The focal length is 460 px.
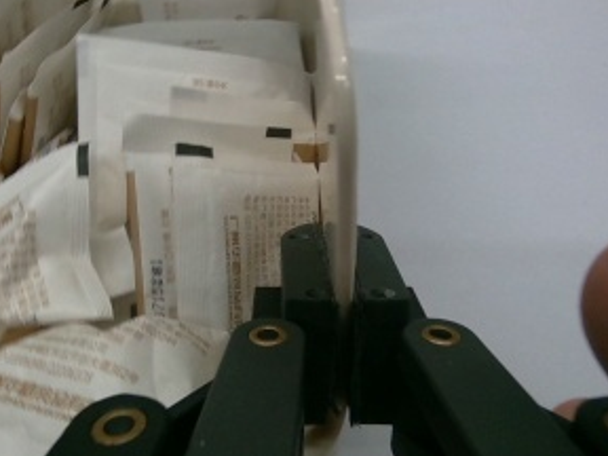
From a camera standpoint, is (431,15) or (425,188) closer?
(425,188)

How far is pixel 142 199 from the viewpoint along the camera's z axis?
0.105 metres

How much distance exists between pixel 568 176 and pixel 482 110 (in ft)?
0.170

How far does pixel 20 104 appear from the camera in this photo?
136 millimetres

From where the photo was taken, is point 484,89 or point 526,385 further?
point 484,89

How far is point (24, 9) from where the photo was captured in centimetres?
13.7

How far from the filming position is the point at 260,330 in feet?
0.238

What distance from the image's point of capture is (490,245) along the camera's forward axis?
16.9 centimetres

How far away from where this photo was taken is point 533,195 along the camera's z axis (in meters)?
0.182

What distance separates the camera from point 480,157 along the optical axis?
0.650ft

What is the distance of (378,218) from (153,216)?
101 mm

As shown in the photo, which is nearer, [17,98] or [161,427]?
[161,427]

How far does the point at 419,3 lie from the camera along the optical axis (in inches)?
11.58

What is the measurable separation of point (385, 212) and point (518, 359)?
0.237 ft

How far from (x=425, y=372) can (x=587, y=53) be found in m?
0.242

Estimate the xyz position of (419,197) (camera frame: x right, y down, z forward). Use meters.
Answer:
(0.046, -0.012, 0.188)

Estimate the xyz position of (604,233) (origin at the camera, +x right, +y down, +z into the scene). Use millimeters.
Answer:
(107, 2, 166)

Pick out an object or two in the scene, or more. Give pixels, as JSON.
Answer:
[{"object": "cream box", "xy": [334, 140]}, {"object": "sachets", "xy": [235, 243]}]
